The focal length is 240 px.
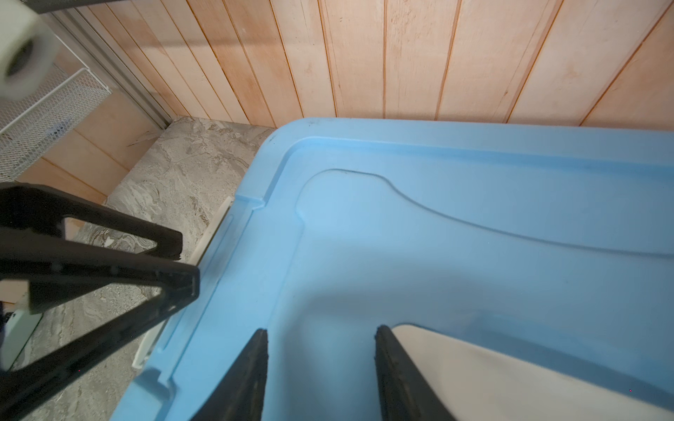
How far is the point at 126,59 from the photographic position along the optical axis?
490 mm

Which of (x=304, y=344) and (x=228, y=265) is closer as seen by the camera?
(x=304, y=344)

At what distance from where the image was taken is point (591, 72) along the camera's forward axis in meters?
0.217

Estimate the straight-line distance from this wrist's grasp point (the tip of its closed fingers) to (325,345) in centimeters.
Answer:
0.8

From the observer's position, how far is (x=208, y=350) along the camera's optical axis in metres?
0.113

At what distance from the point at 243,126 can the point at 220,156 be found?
80 mm

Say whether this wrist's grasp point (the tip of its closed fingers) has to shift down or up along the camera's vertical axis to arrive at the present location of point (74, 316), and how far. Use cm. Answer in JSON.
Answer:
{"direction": "down", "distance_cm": 10.9}

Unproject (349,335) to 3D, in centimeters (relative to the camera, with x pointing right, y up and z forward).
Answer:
(1.2, -5.1, 10.0)

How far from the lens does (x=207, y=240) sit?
14.7 cm

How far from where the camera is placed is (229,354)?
10.9cm

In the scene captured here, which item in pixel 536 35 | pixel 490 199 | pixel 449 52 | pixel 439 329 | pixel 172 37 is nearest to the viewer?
pixel 439 329

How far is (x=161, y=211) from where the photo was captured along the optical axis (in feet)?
1.400

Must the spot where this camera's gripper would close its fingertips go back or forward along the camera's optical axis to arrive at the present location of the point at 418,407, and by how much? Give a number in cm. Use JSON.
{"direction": "back", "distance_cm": 3.6}

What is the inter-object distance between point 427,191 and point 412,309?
0.057m

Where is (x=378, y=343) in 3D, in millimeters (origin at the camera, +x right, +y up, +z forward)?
(22, -49, 89)

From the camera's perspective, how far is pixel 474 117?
0.957 feet

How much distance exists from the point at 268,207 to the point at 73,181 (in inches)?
23.81

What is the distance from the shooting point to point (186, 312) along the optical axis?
0.414ft

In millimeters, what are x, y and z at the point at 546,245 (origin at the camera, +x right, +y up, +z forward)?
(95, -15, 98)

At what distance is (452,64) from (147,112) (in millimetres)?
646

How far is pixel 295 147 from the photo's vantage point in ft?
0.529

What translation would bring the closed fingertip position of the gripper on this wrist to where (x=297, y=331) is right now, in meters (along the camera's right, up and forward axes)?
(-0.009, -0.002, 0.012)

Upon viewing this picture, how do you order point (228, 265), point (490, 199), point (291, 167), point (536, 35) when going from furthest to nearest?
point (536, 35) > point (291, 167) > point (228, 265) > point (490, 199)

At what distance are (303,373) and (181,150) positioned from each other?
20.95 inches

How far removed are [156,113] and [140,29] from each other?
0.211 meters

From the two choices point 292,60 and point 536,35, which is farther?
point 292,60

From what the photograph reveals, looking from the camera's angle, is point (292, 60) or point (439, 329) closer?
point (439, 329)
